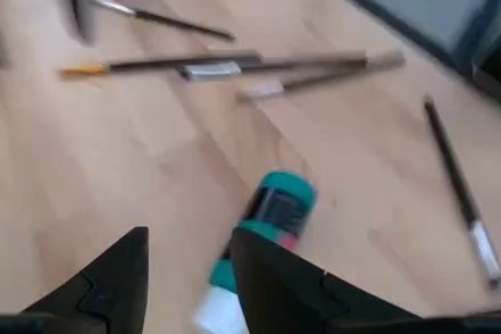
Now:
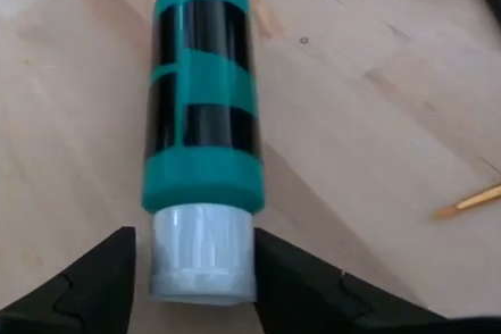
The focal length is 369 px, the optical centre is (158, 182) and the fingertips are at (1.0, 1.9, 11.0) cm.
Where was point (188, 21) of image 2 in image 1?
[271, 199]
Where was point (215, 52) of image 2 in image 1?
[281, 227]
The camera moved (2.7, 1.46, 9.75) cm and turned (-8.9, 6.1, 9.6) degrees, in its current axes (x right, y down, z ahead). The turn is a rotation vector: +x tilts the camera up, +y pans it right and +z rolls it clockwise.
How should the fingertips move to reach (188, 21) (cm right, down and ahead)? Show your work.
Same point in image 1: (271, 199)
Lens distortion: small
Corrected for the turn = (271, 199) rotated by (8.9, -6.1, -9.6) degrees = (227, 126)
Shift in y = 126 − 21 = 105 px
Pixels from centre = 126 − 182 = -56 px
Depth = (focal length × move down − pixels from centre × move ahead) ÷ shift = (369 × 1.46 − (-56) × 9.75) ÷ 105 = (538.74 − (-546)) ÷ 105 = 1084.74 ÷ 105 = 10.3 cm
Right of the camera = (x − centre x) × depth ÷ focal length = (188 − 158) × 10.3 ÷ 369 = 0.8 cm
Down from the camera = (y − centre y) × depth ÷ focal length = (21 − 182) × 10.3 ÷ 369 = -4.5 cm
Offset = (right, down, depth) − fingertips = (0.8, -4.5, 10.3) − (1.0, 1.9, 11.0) = (-0.2, -6.4, -0.7) cm
Between the fingers? no
